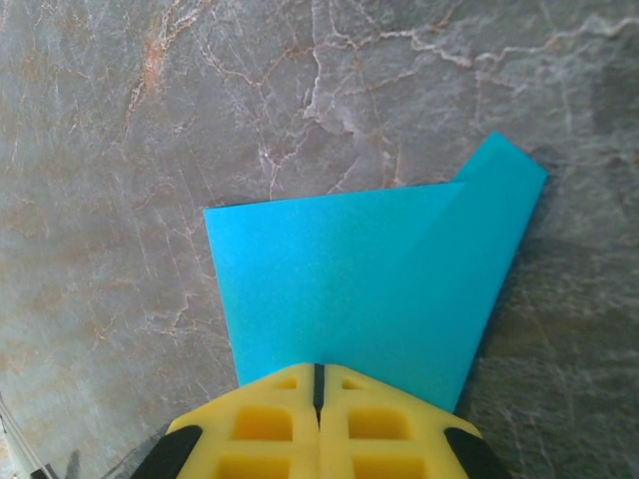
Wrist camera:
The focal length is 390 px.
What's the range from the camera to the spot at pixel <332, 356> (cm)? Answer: ~8.8 centimeters
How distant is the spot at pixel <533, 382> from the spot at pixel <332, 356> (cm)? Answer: ~4.1 centimeters
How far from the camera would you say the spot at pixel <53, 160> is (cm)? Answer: ~18.5 centimeters
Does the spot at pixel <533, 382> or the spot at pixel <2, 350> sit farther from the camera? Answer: The spot at pixel <2, 350>
